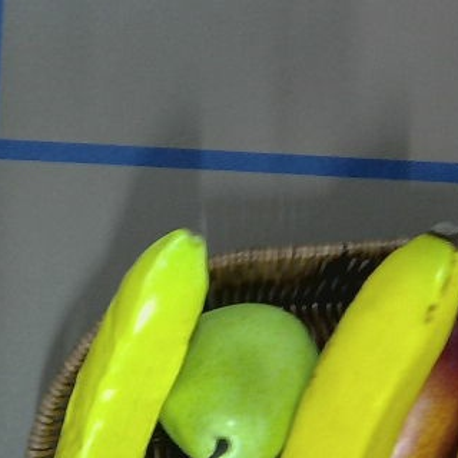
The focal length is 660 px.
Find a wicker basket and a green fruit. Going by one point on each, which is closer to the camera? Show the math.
Wicker basket: at (312, 281), depth ≈ 31.7 cm
Green fruit: at (252, 352), depth ≈ 26.4 cm
Comparison: 26.4 < 31.7
Answer: green fruit
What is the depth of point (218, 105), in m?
0.34
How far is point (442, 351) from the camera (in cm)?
27.2
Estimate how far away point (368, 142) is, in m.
0.34
